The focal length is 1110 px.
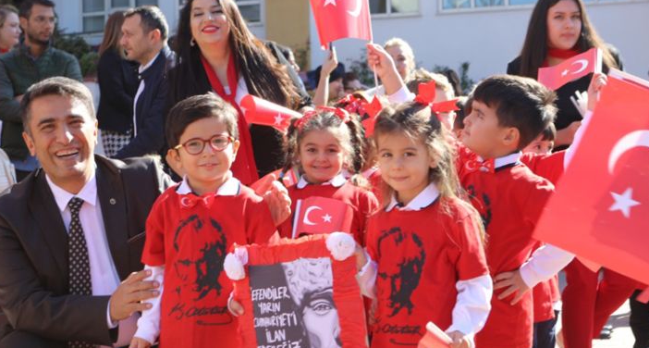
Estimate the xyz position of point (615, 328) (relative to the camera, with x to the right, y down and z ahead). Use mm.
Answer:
(2146, 1141, 8327)

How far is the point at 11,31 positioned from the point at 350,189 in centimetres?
457

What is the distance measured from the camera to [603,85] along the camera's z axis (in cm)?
368

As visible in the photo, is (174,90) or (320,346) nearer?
(320,346)

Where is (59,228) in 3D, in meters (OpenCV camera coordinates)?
(-1.01, 0.20, 4.15)

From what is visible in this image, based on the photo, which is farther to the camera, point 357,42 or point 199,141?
point 357,42

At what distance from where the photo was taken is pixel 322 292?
12.0 ft

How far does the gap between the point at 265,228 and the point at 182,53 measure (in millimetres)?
1754

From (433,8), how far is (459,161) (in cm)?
1894

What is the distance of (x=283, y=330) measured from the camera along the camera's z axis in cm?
365

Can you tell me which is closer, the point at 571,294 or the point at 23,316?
the point at 23,316

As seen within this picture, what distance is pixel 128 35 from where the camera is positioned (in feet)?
20.6

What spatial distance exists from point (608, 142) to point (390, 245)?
0.82m

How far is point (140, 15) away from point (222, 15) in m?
1.28

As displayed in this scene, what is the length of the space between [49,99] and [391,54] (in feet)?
12.0

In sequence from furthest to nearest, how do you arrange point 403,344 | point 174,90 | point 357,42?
point 357,42
point 174,90
point 403,344

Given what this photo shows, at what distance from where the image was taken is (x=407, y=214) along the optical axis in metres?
3.67

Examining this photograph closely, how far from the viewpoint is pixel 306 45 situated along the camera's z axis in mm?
23025

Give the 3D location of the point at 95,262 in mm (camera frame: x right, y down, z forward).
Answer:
(-878, 338, 4198)

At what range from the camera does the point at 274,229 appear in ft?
12.9

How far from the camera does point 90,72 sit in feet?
64.5

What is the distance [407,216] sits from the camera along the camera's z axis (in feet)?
12.0

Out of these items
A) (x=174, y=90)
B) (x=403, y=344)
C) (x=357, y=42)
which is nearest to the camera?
(x=403, y=344)
